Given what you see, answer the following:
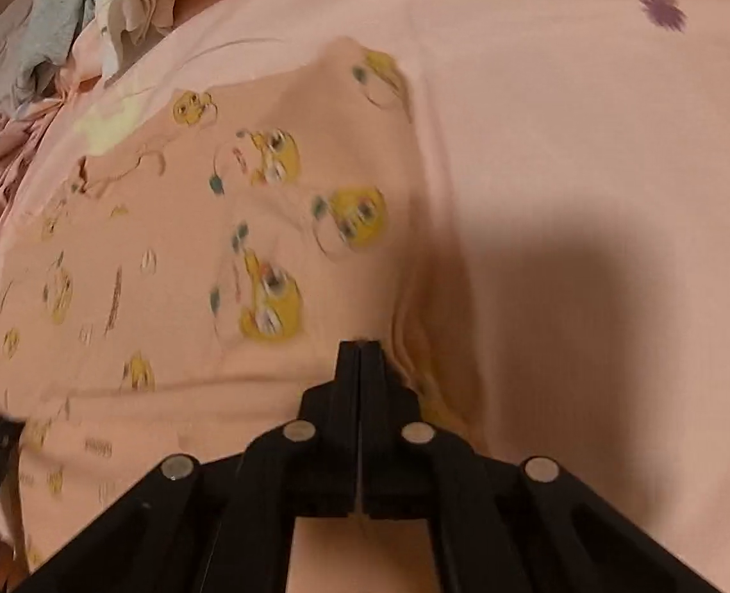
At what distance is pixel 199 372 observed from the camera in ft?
0.472

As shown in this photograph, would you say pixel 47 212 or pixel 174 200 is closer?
pixel 174 200

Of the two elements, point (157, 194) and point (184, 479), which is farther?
point (157, 194)

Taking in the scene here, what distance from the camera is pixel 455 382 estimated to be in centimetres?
11.4

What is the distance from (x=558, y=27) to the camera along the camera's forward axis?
12.6 centimetres

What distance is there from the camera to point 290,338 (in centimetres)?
13.2

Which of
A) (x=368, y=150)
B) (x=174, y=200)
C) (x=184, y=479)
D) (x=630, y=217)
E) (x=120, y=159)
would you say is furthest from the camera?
(x=120, y=159)

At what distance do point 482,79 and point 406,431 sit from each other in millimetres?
132

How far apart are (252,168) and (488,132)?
0.098 m

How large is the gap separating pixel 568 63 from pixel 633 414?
13.2 centimetres

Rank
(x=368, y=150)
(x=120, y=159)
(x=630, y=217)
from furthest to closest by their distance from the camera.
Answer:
(x=120, y=159) → (x=368, y=150) → (x=630, y=217)

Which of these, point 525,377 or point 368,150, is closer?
point 525,377

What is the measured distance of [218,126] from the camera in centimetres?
17.7

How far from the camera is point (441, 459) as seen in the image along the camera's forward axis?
0.073m

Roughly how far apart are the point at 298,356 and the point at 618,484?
11.1 cm

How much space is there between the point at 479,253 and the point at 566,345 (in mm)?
40

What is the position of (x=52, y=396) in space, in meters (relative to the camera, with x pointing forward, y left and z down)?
(0.186, 0.197, 0.070)

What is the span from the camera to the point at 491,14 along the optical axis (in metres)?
0.138

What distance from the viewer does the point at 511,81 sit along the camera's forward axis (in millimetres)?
130

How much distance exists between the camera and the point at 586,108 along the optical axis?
0.117m

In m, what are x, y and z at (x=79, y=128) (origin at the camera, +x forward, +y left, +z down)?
(0.229, 0.229, -0.125)

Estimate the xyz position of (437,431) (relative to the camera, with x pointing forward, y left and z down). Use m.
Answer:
(0.081, -0.015, 0.030)
